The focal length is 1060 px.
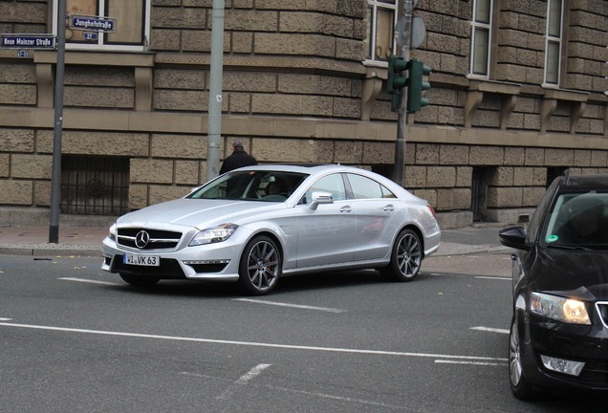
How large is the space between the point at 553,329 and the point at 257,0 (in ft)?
44.4

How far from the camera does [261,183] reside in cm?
1200

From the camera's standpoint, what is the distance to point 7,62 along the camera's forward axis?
747 inches

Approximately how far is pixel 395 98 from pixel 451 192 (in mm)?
5736

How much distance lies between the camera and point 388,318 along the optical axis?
32.1 ft

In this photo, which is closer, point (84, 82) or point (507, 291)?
point (507, 291)

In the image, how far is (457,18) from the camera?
21906 millimetres

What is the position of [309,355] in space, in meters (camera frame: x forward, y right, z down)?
(7.82, 0.04, 1.10)

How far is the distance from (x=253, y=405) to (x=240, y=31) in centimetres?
1310

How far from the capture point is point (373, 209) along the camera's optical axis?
12.5 metres

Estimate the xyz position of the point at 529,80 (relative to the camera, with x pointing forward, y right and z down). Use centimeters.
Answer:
(2423, 514, -287)

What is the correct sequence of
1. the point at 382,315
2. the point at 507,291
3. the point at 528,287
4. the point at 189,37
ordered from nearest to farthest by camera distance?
the point at 528,287
the point at 382,315
the point at 507,291
the point at 189,37

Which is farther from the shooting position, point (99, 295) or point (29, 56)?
point (29, 56)

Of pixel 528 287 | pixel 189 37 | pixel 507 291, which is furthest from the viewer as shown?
pixel 189 37

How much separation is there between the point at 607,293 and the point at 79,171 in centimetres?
1501

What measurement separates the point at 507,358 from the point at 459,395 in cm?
142

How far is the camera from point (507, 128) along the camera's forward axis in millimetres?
23766

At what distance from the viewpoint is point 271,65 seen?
60.8 feet

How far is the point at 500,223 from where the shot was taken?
77.1ft

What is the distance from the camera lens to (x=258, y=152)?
18859 mm

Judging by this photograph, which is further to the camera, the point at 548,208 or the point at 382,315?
the point at 382,315

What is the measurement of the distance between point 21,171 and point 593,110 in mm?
14498

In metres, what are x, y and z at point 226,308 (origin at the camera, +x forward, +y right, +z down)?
(10.11, -0.74, 0.97)
